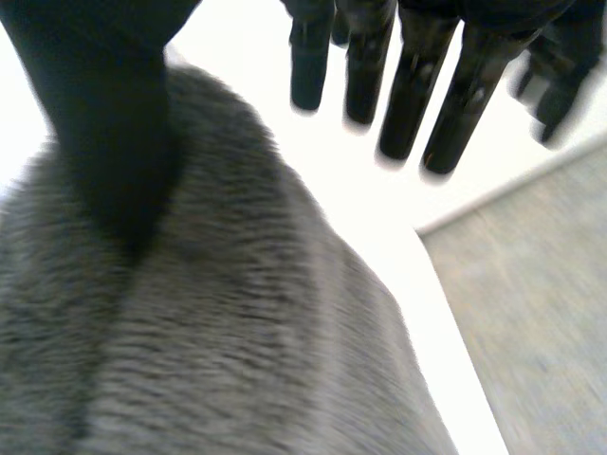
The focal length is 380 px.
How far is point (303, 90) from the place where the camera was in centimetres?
14.6

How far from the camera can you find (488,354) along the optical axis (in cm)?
64.1

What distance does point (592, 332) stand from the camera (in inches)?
22.33

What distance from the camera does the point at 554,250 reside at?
668mm

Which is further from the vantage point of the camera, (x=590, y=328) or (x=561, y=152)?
(x=561, y=152)

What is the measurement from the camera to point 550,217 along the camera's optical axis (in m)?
0.708

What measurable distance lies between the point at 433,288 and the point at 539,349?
0.189m

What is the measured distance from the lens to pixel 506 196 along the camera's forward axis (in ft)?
2.600

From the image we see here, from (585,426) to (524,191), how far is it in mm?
439

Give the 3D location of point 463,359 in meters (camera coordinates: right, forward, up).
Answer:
(0.269, 0.613, -0.223)

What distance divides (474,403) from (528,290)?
239 millimetres

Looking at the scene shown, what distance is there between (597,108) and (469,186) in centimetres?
25.2

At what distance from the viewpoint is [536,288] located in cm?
65.2

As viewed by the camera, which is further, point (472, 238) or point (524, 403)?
point (472, 238)

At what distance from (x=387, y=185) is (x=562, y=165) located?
14.00 inches

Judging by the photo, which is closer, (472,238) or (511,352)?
(511,352)

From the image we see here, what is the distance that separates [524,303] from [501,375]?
0.133m

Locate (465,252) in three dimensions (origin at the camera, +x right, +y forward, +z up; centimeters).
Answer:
(34.6, 78.2, -5.9)

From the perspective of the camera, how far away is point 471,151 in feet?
2.392

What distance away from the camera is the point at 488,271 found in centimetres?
72.6

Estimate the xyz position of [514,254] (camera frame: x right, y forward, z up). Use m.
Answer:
(0.411, 0.711, -0.058)
